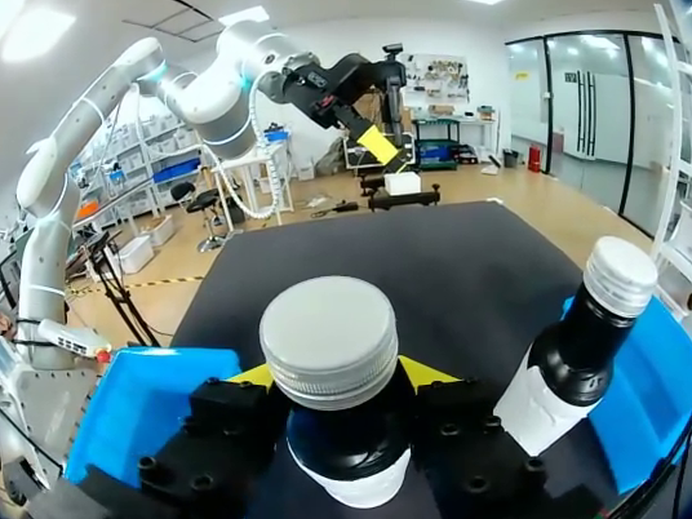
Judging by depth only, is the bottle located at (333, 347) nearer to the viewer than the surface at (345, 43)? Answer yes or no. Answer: yes
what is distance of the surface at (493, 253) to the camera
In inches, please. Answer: 16.9 inches
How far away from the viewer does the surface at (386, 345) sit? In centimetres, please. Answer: 7.7 centimetres
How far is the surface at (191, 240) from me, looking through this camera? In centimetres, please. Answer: 254.1 centimetres
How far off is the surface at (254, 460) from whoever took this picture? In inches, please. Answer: 2.4 inches
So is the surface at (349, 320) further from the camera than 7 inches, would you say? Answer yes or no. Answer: no
